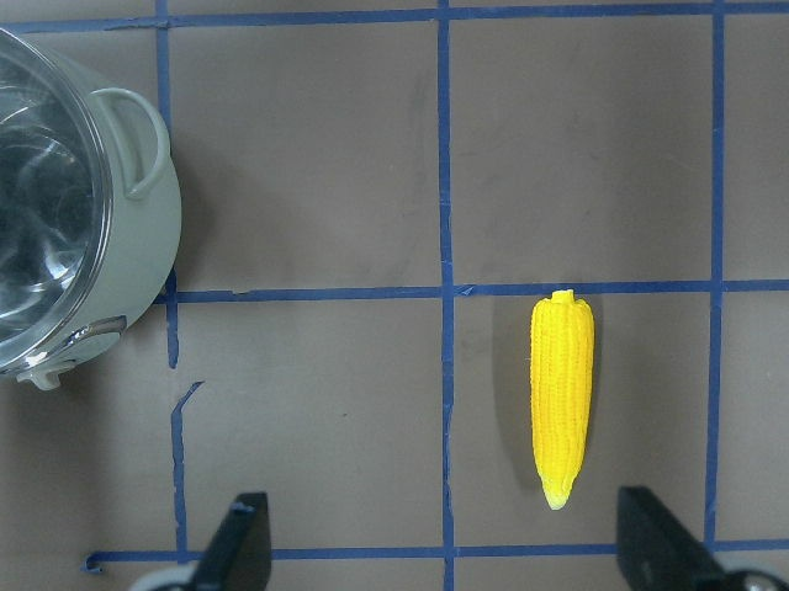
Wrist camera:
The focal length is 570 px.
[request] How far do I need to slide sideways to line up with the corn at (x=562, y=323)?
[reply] right by 0.118 metres
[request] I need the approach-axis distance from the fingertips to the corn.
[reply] about 0.302 metres
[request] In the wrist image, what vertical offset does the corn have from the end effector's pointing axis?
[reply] up by 0.006 metres
